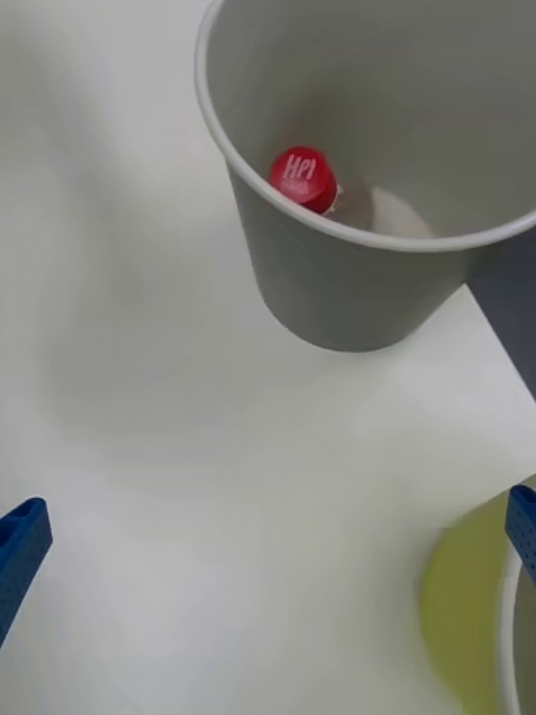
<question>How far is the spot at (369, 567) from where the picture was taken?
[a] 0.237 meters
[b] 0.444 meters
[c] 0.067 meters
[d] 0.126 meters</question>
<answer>[b]</answer>
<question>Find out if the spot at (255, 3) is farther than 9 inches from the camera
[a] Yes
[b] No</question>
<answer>[a]</answer>
